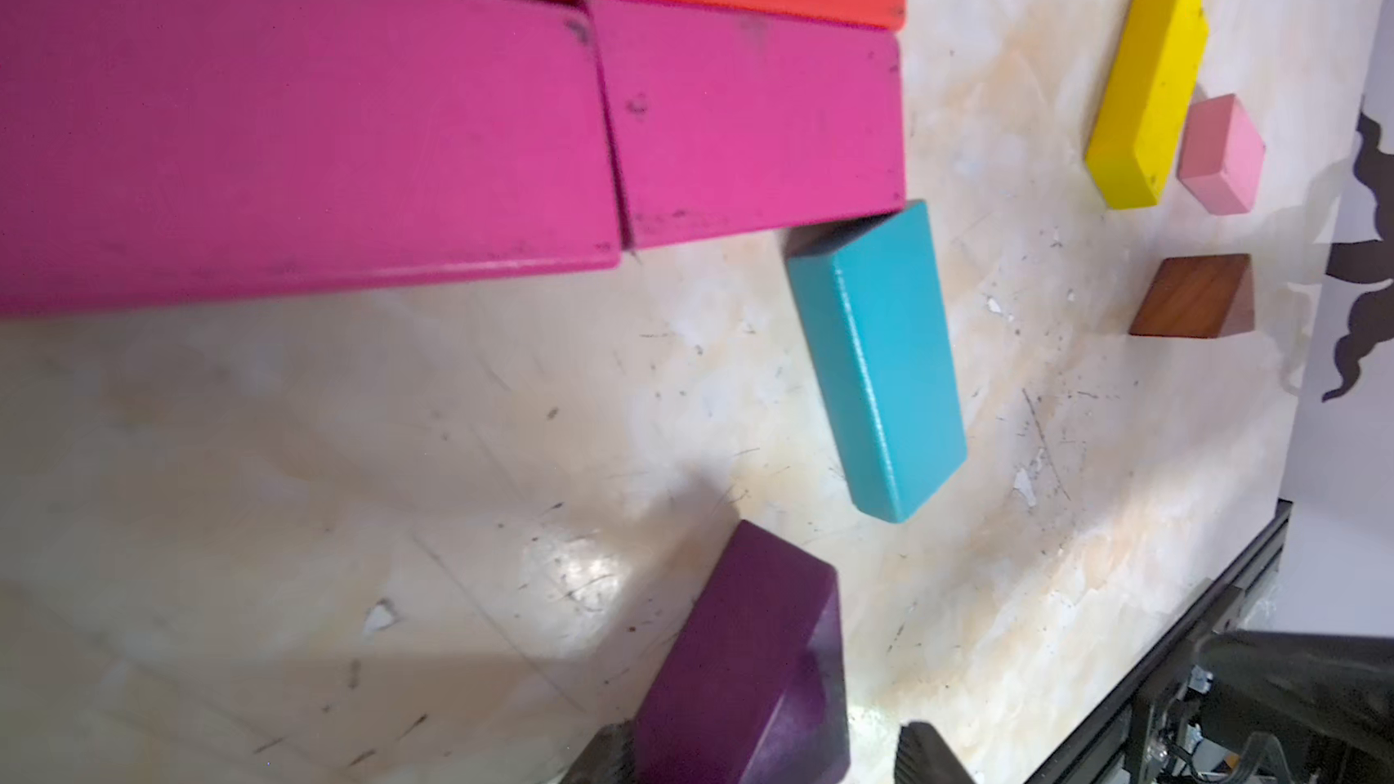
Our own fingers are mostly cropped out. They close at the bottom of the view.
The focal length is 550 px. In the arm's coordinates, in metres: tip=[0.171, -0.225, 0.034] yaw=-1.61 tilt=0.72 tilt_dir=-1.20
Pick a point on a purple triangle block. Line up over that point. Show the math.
Purple triangle block: at (732, 710)
Spot straight below the gripper: (757, 758)
Error right in the image ≈ -0.002 m
Error up in the image ≈ 0.007 m
Image right, in the arm's axes = (cos(yaw), sin(yaw)) = (cos(-1.61), sin(-1.61)) = (-0.039, -0.999)
Image up, in the arm's axes = (-sin(yaw), cos(yaw)) = (0.999, -0.039)
Move = error right · image right + error up · image up = -0.002 · (-0.039, -0.999) + 0.007 · (0.999, -0.039) = (0.007, 0.002) m
New position = tip + move = (0.171, -0.225) + (0.007, 0.002) = (0.178, -0.223) m
Distance to move = √(0.007² + 0.002²) = 0.007 m
Lined up before moving (within 0.02 m)? 0.007 < 0.02, so yes
